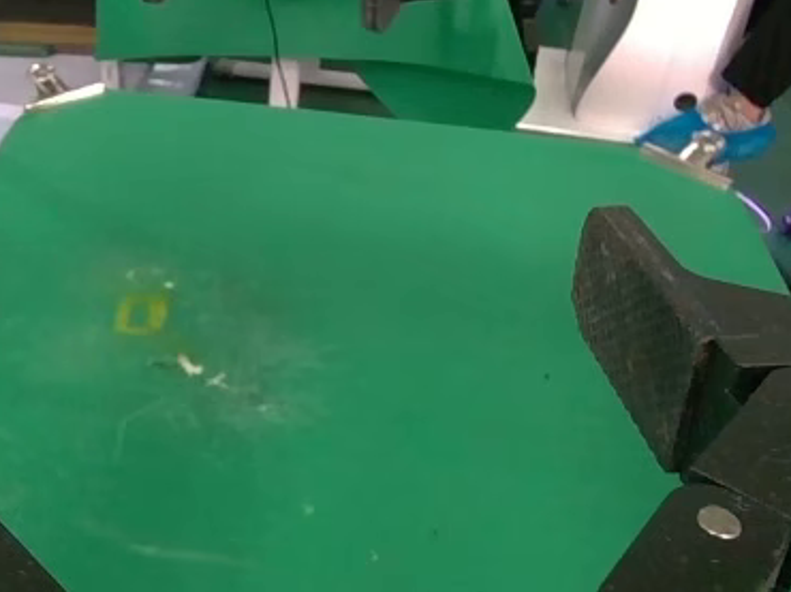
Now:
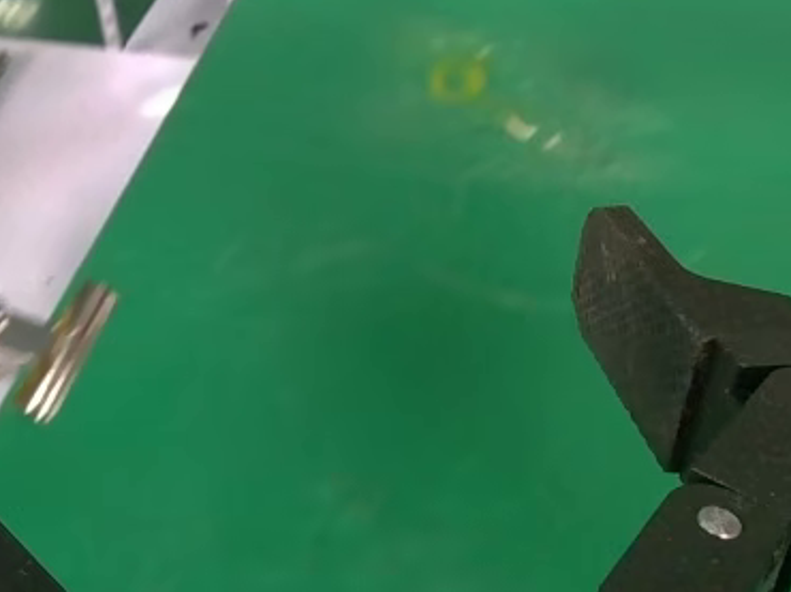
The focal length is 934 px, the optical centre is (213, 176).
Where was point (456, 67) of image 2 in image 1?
[142, 299]
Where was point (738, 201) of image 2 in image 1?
[368, 440]
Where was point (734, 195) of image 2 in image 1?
[365, 434]
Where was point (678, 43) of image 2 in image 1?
[344, 277]
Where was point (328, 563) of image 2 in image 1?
out of view
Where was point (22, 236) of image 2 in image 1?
out of view
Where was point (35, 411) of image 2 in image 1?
out of view
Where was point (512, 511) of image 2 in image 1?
out of view
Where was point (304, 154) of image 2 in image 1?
out of view
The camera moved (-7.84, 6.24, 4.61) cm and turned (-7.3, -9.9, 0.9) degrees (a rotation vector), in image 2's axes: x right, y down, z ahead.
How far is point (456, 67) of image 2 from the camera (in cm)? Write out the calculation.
Match in image 1: (142, 299)
Lens distortion: small
Without the rotation = (142, 299) rotated by (7.3, 9.9, -0.9) degrees = (305, 179)
Shift in x = 305 - 456 = -151 px
Pixels from centre = 305 - 213 = 92 px
Depth = (focal length × move right - pixels from centre × move ahead) / shift = (934 × (-7.84) - 92 × 4.61) / (-151) = (-7322.56 - 424.12) / (-151) = -7746.68 / (-151) = 51.3 cm
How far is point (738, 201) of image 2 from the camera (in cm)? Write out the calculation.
Match in image 1: (368, 440)
Lens distortion: small
Without the rotation = (368, 440) rotated by (7.3, 9.9, -0.9) degrees = (537, 320)
Shift in x = 537 - 738 = -201 px
Pixels from centre = 537 - 213 = 324 px
Depth = (focal length × move right - pixels from centre × move ahead) / shift = (934 × (-7.84) - 324 × 4.61) / (-201) = (-7322.56 - 1493.64) / (-201) = -8816.2 / (-201) = 43.9 cm
